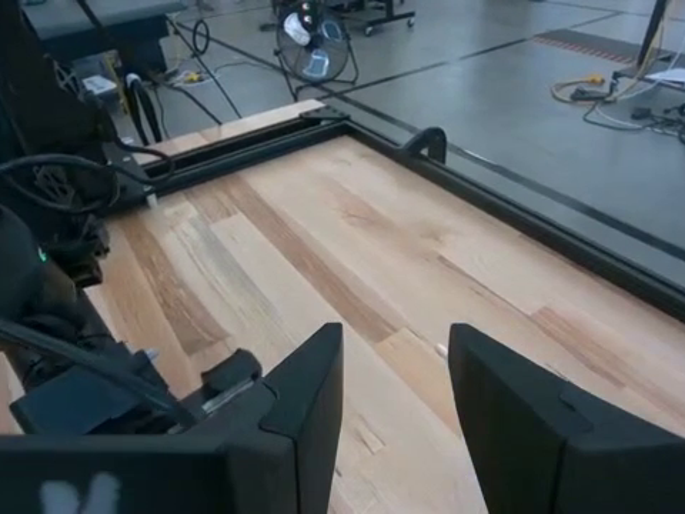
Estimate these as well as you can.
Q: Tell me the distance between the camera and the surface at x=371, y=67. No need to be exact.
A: 3.8 m.
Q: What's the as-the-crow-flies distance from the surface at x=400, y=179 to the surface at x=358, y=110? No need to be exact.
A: 2.7 m.
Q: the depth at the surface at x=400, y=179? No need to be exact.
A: 0.6 m.
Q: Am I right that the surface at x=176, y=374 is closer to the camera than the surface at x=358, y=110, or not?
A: Yes.
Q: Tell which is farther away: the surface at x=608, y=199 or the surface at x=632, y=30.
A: The surface at x=632, y=30.
